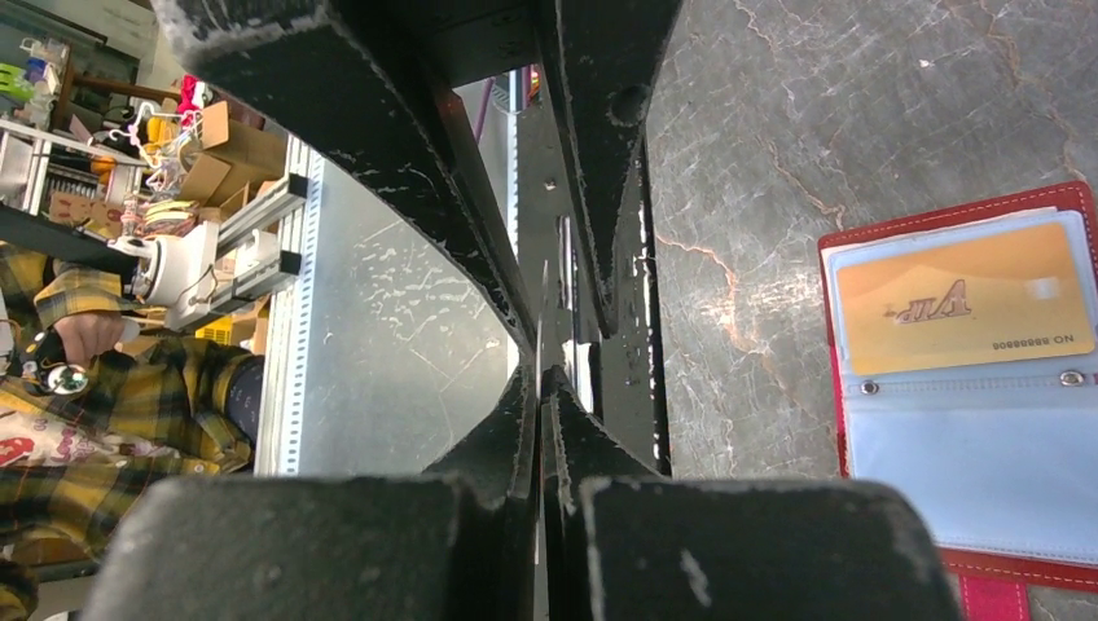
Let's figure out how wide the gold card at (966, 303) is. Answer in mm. 53 mm
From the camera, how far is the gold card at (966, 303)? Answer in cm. 24.1 cm
